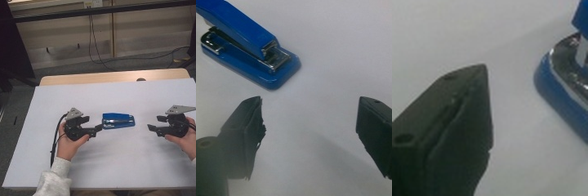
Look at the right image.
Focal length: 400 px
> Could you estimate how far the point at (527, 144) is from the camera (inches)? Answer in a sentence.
Seen from the camera, the point at (527, 144) lies at a depth of 6.7 inches.
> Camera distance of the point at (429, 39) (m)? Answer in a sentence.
Measured from the camera, the point at (429, 39) is 0.205 metres away.
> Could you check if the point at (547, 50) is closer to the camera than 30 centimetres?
yes
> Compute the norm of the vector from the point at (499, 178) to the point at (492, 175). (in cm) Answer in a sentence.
In the real scene, the point at (499, 178) and the point at (492, 175) are separated by 0.3 centimetres, point to point.
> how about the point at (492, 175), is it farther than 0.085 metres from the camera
yes
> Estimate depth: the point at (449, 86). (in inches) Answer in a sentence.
Seen from the camera, the point at (449, 86) lies at a depth of 3.5 inches.
